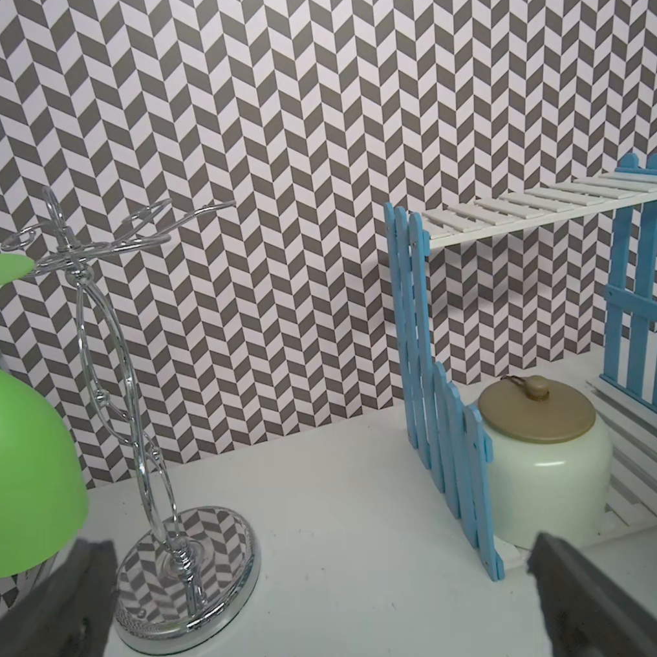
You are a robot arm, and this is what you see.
Tell me whether the brown lid is left or right of the end effector. Use a full sentence. To grasp the brown lid, the jaws have to slide right.
how far do the fingers have to go forward to get to the brown lid
Use m. Use a full sentence. The gripper's remaining advance to be level with the brown lid is 0.251 metres.
